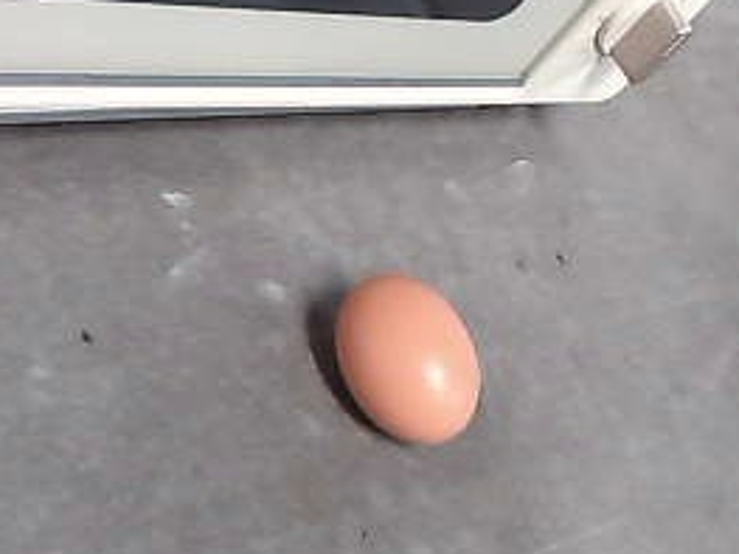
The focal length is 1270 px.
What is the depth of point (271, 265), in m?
0.44
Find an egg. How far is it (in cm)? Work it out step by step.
Location: (408, 361)
Edges: (366, 278), (447, 442)
Size in pixels = sqrt((447 - 366)**2 + (442 - 278)**2) = 183 px
Real size ~ 6.0 cm
Depth = focal length * real size / size in pixels = 1270 * 6.0 / 183 = 41.6 cm
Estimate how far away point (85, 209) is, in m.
0.40
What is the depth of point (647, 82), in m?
0.64
